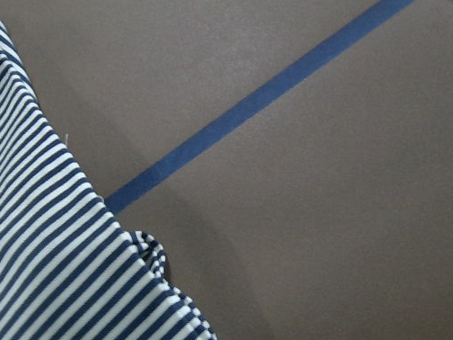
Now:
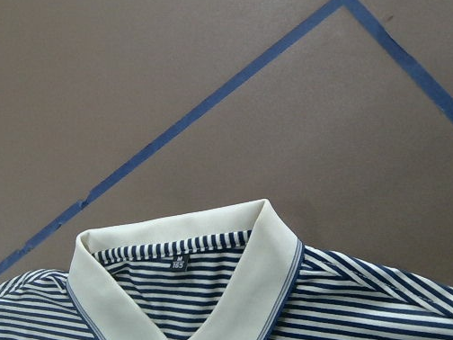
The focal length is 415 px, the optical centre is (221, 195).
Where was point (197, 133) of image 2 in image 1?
[190, 184]
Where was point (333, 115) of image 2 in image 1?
[436, 163]
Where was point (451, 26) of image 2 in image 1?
out of view
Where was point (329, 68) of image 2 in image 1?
[420, 84]
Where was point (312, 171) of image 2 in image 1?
[408, 261]
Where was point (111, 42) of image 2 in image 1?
[41, 30]
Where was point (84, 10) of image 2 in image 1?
out of view
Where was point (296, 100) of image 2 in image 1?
[366, 134]
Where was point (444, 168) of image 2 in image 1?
out of view
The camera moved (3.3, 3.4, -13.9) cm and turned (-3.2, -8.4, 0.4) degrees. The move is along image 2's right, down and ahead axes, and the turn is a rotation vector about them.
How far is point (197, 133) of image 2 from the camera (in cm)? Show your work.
Same point in image 1: (190, 184)
Lens distortion: small
Corrected for the turn = (190, 184) rotated by (3.2, 8.4, -0.4) degrees = (251, 161)
Shift in x = 251 − 197 = 54 px
Pixels from centre = 251 − 221 = 30 px
Depth = (focal length × move right − pixels from centre × move ahead) / shift = (415 × 3.3 − 30 × (-13.9)) / 54 = (1369.5 − (-417)) / 54 = 1786.5 / 54 = 33.1 cm
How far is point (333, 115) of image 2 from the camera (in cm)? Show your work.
Same point in image 1: (436, 163)
Lens distortion: small
Corrected for the turn = (436, 163) rotated by (3.2, 8.4, -0.4) degrees = (522, 133)
Shift in x = 522 − 333 = 189 px
Pixels from centre = 522 − 221 = 301 px
Depth = (focal length × move right − pixels from centre × move ahead) / shift = (415 × 3.3 − 301 × (-13.9)) / 189 = (1369.5 − (-4183.9)) / 189 = 5553.4 / 189 = 29.4 cm
